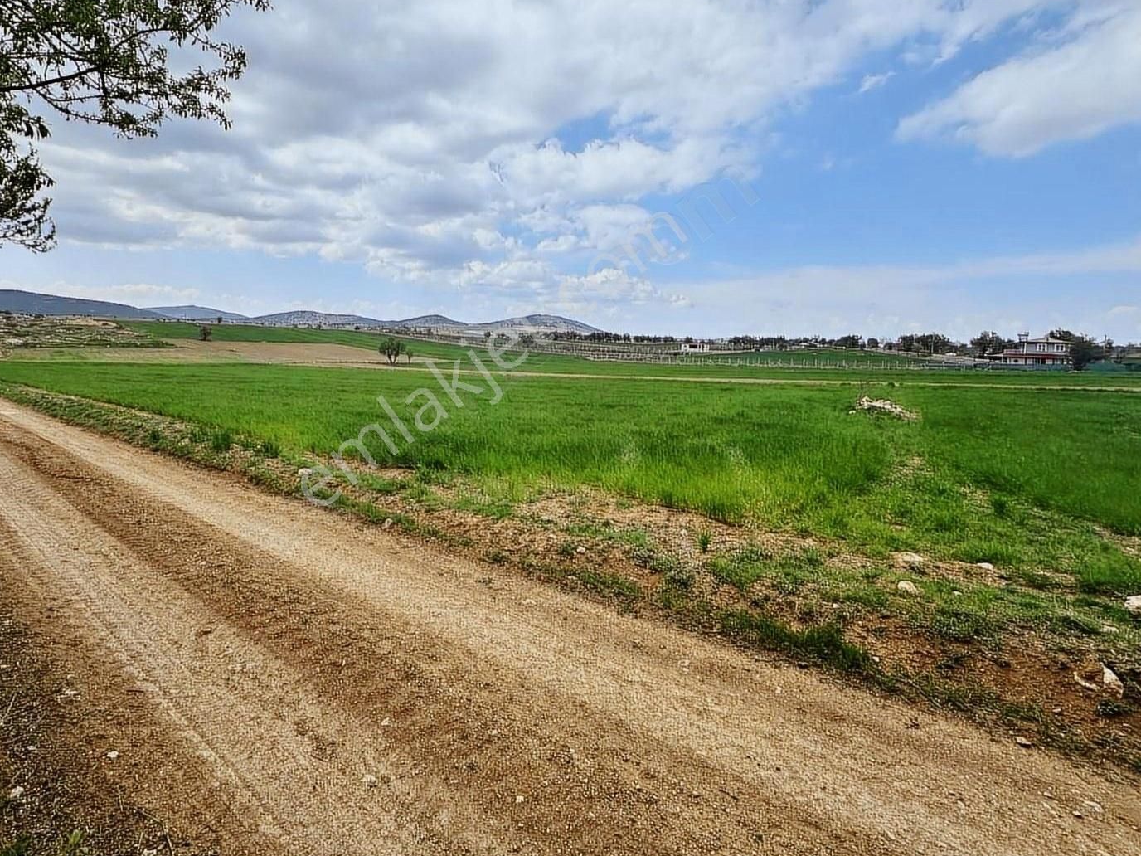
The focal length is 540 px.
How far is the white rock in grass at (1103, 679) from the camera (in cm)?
422.1
